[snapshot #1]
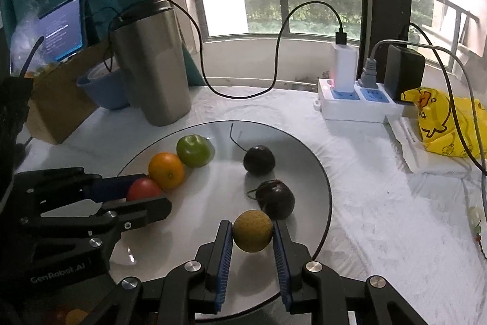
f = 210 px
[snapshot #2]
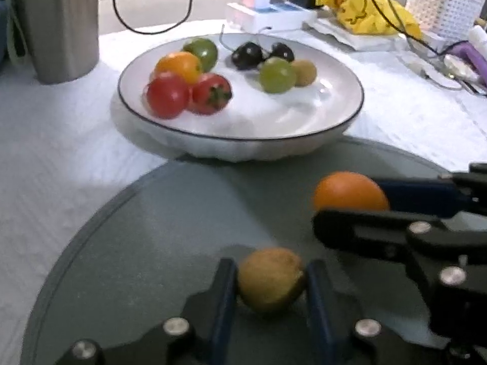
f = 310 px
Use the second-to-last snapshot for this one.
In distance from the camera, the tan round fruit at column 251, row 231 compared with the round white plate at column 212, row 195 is closer.
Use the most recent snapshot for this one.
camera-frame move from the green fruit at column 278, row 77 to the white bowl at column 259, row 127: 0.014 metres to the left, 0.043 metres down and 0.018 metres back
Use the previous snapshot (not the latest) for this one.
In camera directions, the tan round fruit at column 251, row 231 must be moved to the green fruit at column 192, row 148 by 0.051 metres to the left, 0.052 metres up and 0.065 metres forward.
